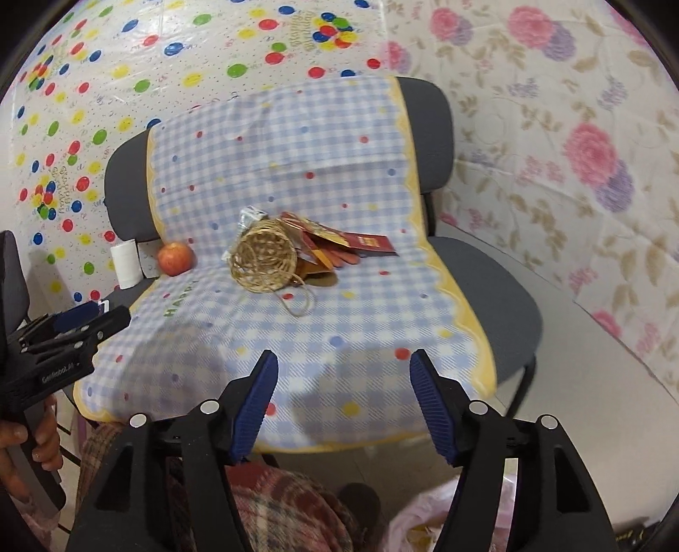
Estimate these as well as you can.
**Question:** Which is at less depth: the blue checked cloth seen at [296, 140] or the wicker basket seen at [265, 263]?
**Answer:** The wicker basket

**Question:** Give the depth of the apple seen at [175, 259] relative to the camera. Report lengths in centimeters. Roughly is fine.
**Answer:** 47 cm

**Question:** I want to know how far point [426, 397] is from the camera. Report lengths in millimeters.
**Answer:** 91 mm

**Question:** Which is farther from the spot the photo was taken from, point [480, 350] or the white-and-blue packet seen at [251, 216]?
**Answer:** The white-and-blue packet seen at [251, 216]

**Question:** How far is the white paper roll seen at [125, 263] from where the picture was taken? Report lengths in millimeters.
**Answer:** 442 mm

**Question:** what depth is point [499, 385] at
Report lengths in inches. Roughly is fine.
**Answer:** 9 in

